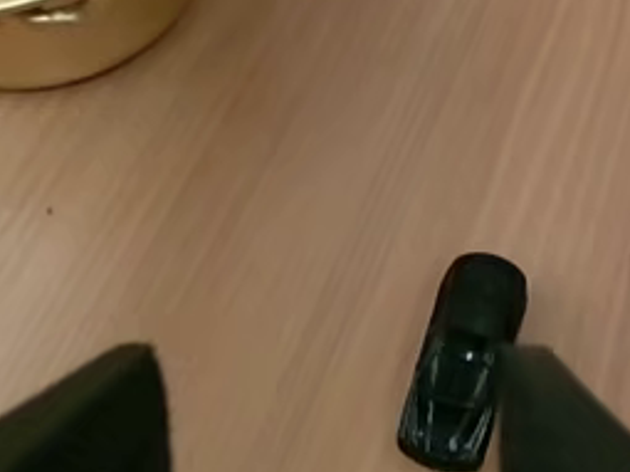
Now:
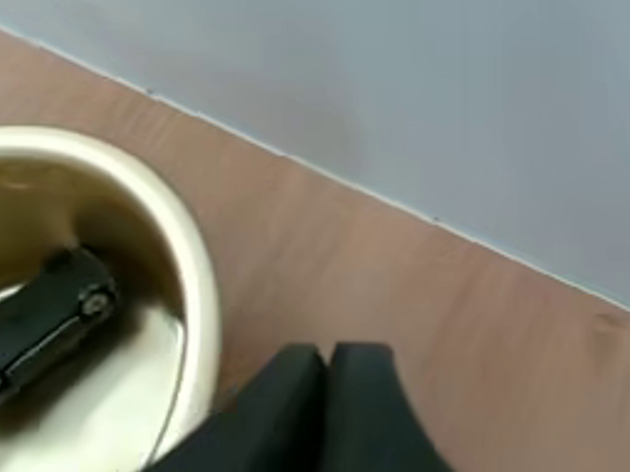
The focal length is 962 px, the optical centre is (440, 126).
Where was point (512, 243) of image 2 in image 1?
out of view
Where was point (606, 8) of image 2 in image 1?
out of view
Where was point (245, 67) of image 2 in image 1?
out of view
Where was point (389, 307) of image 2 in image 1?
out of view
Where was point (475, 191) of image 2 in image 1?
out of view
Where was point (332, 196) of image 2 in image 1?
out of view
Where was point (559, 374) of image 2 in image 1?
out of view
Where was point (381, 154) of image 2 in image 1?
out of view
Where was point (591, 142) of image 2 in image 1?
out of view
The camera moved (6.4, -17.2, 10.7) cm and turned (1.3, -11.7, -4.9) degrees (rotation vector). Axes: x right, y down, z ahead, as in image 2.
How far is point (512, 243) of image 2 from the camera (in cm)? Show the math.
In image 1: out of view, so can't triangulate
Estimated depth ~ 33.4 cm
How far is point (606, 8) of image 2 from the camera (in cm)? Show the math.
In image 1: out of view, so can't triangulate
Estimated depth ~ 21.3 cm
